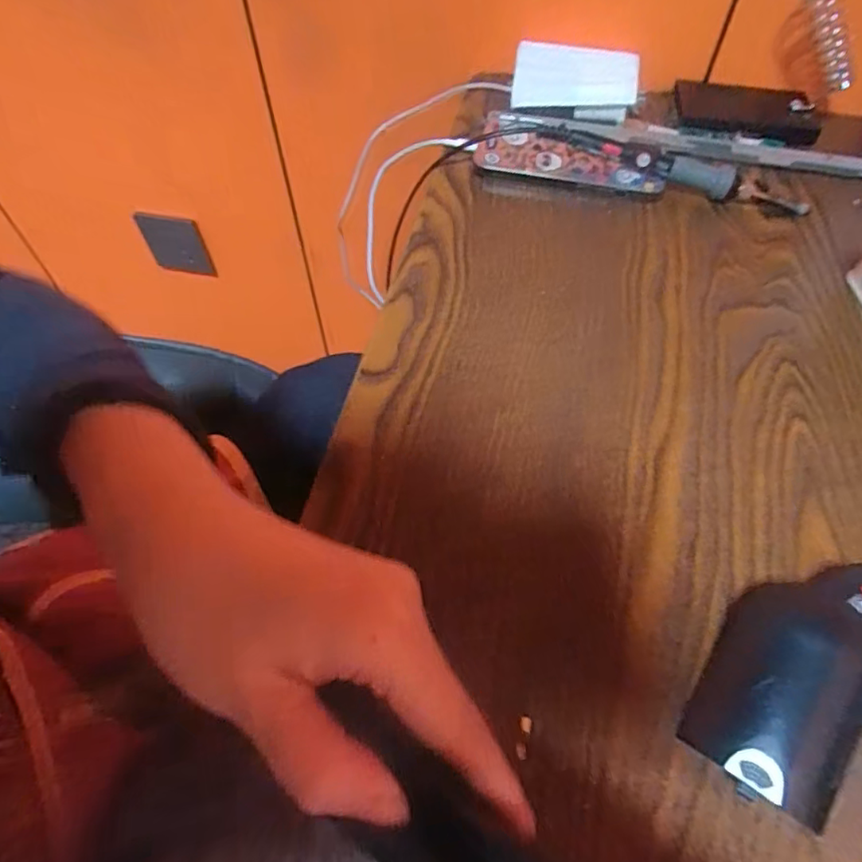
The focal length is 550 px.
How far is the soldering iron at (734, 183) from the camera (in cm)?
38.8
